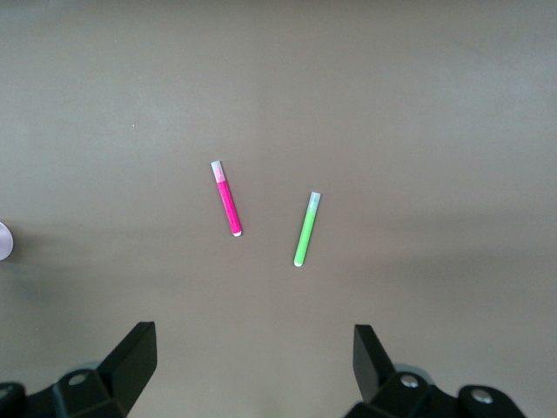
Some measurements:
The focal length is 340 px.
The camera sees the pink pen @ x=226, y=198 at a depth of 22.5 in.
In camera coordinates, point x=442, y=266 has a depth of 22.8 in.
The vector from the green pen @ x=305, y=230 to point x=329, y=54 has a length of 11.3 in.
